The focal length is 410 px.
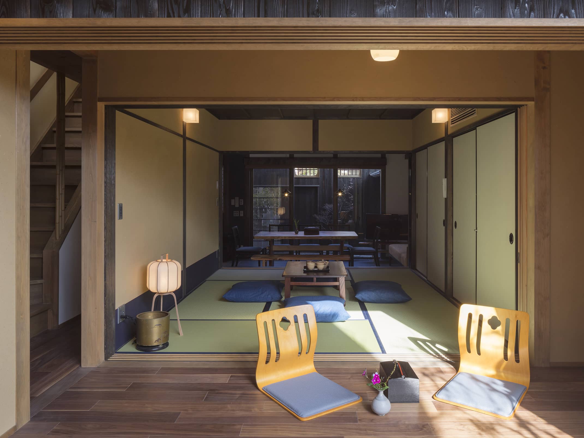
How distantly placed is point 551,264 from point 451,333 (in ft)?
3.65

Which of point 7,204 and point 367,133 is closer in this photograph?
point 7,204

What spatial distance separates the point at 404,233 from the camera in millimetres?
8572

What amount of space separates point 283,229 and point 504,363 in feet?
23.3

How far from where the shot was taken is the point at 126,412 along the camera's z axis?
240cm

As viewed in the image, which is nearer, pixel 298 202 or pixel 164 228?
pixel 164 228

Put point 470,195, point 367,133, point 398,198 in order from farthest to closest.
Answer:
point 398,198
point 367,133
point 470,195

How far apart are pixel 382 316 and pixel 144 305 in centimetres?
236

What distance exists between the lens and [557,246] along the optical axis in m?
2.99

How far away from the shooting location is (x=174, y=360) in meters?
3.15

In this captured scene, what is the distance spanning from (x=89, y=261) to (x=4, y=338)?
1014 millimetres

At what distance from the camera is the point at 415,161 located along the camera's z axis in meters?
6.79

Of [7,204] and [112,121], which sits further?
[112,121]

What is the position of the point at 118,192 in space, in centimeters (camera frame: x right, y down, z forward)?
(-139, -22, 330)

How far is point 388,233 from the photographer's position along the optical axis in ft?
28.2

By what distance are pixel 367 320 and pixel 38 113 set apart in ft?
16.4

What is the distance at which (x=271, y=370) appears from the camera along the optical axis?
271 cm

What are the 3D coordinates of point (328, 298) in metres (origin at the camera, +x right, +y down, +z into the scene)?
(0.39, 0.84, 4.34)

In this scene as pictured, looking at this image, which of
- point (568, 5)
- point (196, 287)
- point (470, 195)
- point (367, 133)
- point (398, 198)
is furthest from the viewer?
point (398, 198)

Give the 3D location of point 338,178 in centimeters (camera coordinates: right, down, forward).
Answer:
(108, -92, 939)

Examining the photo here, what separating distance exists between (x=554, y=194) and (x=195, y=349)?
118 inches

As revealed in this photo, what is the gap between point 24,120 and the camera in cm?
219

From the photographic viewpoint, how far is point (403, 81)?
3081 mm
